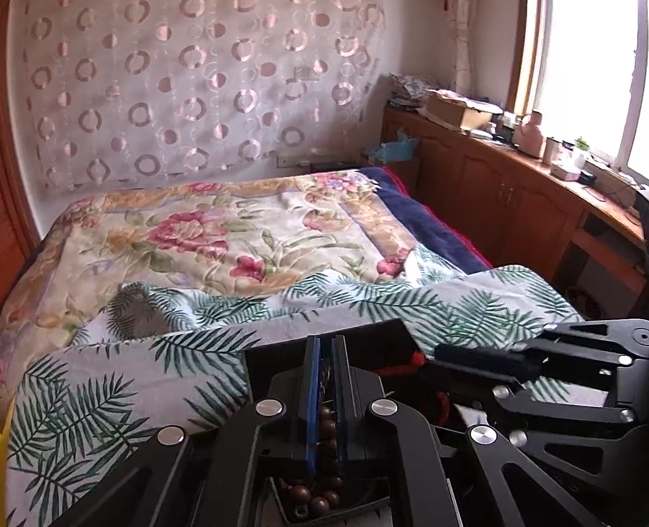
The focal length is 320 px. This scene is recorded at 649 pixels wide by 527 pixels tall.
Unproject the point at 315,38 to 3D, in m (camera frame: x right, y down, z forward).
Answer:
(-0.055, -1.381, 1.591)

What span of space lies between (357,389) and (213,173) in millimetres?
2040

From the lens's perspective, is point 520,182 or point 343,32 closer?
point 520,182

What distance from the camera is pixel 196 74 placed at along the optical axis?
4.895 feet

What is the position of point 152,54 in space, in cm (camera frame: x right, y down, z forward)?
(-97.1, -118.2, 130.5)

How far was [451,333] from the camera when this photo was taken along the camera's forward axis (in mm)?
315

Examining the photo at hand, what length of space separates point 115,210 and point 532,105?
2283mm

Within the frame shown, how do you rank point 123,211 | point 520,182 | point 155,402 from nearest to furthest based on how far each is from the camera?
point 155,402 → point 123,211 → point 520,182

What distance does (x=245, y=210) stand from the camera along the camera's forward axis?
1.122 m

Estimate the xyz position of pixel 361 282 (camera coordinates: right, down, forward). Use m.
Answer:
(0.096, 0.049, 0.821)

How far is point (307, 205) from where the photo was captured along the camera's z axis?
1.168 meters

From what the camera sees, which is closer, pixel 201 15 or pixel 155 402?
pixel 155 402

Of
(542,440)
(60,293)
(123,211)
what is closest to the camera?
(542,440)

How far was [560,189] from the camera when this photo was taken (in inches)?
40.44

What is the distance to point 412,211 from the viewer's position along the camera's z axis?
1.183m

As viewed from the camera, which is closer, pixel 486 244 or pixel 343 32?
pixel 486 244

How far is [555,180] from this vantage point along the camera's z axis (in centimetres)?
105.2

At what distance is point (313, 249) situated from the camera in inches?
36.76

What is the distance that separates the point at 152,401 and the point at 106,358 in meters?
0.077

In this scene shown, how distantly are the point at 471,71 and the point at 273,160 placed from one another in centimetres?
148.5

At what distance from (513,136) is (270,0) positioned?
63.24 inches

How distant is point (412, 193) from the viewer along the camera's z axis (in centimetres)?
190.0

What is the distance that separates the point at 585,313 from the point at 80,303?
196.4 cm
